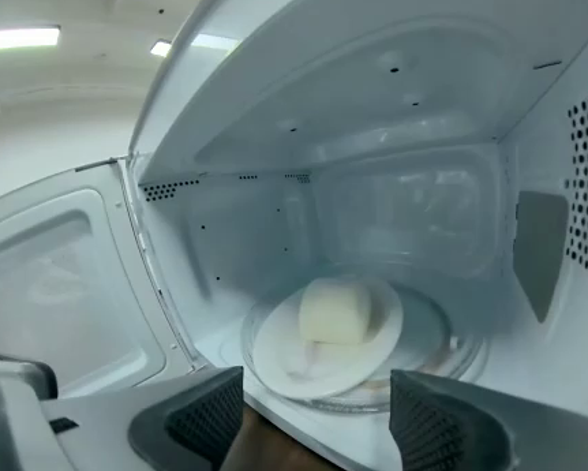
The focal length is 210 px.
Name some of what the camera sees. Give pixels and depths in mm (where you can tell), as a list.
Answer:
- dish (299, 369): 131 mm
- glass turntable (449, 339)

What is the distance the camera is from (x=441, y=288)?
0.692 ft

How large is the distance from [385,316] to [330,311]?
0.050 metres

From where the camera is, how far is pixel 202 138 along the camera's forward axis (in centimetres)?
12.6

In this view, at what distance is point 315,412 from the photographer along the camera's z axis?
10.3 cm

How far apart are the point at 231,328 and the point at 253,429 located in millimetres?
118

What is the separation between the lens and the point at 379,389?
10.3 cm

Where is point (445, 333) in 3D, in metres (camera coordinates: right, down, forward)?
(0.132, 0.082, 0.138)

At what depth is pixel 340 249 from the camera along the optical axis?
0.365m

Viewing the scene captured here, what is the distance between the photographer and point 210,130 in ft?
0.386

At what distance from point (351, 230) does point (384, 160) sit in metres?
0.125

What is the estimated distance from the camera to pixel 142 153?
142 millimetres

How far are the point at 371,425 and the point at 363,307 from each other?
87mm

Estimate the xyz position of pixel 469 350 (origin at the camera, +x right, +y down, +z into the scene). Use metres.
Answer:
(0.138, 0.086, 0.112)

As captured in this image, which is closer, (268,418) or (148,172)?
(268,418)

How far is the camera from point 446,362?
0.358ft

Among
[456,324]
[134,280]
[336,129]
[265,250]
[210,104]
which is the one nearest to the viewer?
[210,104]

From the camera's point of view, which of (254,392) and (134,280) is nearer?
(254,392)
